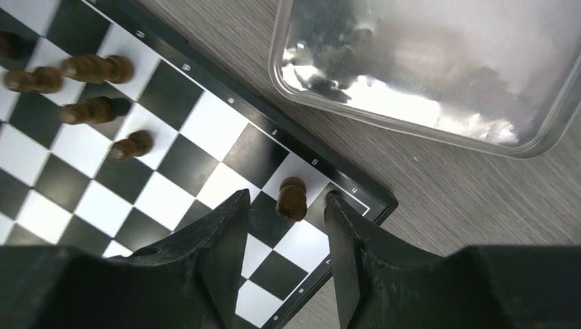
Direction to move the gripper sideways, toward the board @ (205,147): left.
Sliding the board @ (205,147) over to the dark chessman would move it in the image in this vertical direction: down.
